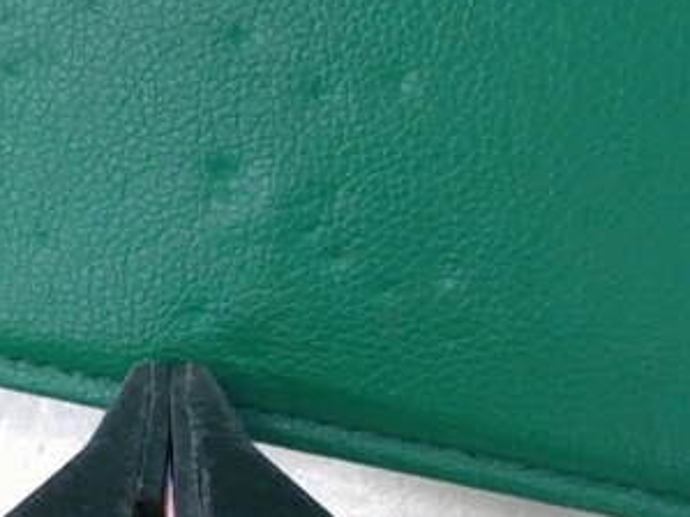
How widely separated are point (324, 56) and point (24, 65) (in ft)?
0.148

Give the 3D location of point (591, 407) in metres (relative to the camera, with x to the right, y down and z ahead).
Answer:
(0.034, 0.021, 0.151)

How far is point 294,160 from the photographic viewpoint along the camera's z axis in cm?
14.7

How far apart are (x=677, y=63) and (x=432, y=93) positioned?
0.107 ft

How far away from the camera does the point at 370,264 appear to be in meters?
0.149

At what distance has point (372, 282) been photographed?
149mm

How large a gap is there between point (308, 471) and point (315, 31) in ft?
0.429

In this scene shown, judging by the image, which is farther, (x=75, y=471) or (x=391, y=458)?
(x=391, y=458)

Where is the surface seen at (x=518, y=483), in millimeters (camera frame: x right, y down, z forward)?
(25, 33, 152)

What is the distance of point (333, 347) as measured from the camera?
151 millimetres

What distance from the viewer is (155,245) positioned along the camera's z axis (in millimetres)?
149

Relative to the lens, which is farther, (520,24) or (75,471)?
(520,24)

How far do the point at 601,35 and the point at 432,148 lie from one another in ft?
0.088

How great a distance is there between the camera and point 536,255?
14.8 cm

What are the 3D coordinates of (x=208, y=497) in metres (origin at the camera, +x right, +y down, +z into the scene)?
(-0.013, 0.022, 0.092)

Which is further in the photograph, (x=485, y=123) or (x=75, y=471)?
(x=485, y=123)

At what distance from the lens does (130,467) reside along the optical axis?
98 mm

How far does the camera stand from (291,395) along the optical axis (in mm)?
152

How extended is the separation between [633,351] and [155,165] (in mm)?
74

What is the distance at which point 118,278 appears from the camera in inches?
5.92

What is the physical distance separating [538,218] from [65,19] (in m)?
0.075
